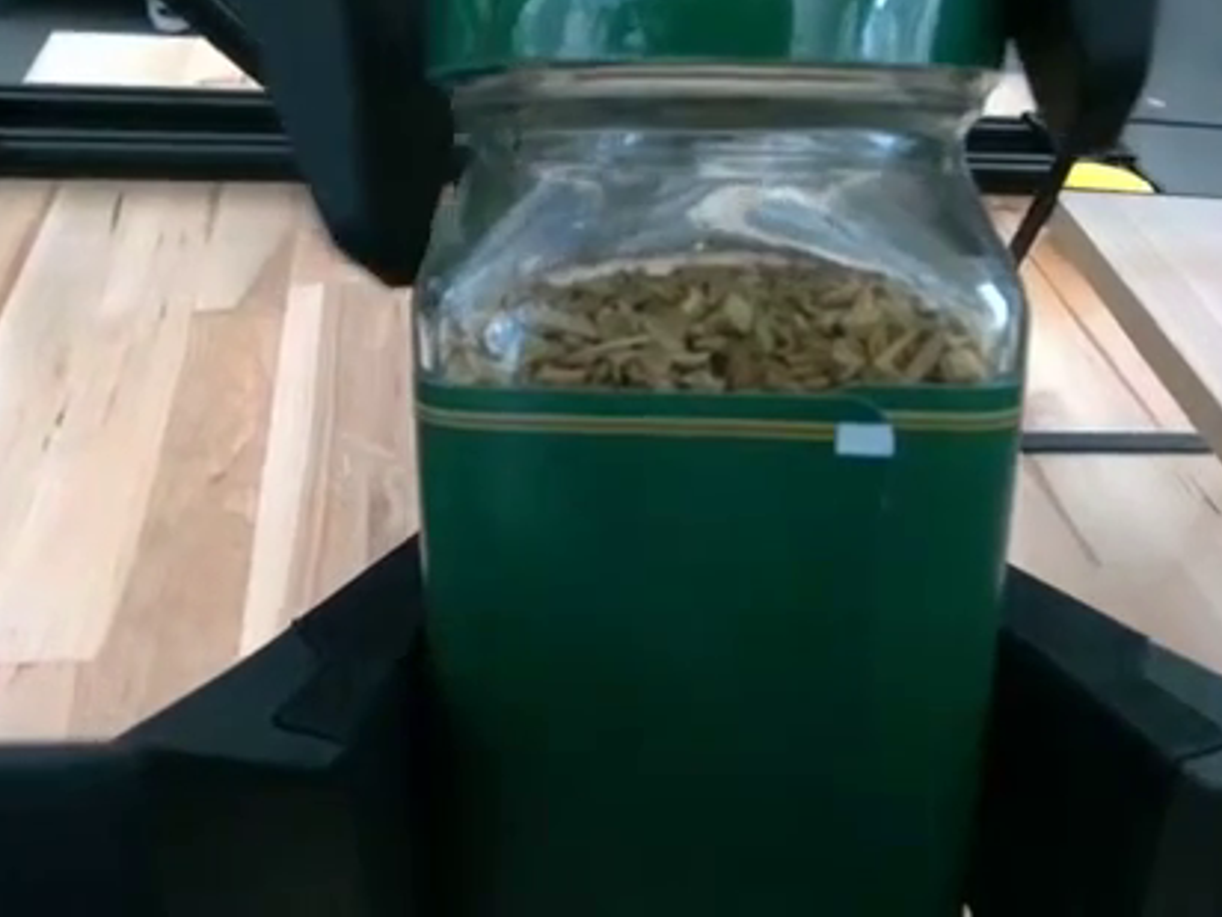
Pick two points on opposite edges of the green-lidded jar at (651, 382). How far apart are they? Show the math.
Actual size ≈ 4.5 cm
Edge pixels: (416, 382), (1024, 382)
Size in the image = 1024 - 416 = 608 px
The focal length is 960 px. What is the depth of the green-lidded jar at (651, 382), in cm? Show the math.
Distance = focal length · actual size / size in the image = 960 · 4.5 / 608 = 7.1 cm
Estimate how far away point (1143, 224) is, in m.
0.35
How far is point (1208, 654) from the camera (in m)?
0.39
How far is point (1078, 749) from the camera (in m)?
0.07
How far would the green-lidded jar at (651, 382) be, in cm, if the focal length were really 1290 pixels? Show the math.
Distance = focal length · actual size / size in the image = 1290 · 4.5 / 608 = 9.5 cm
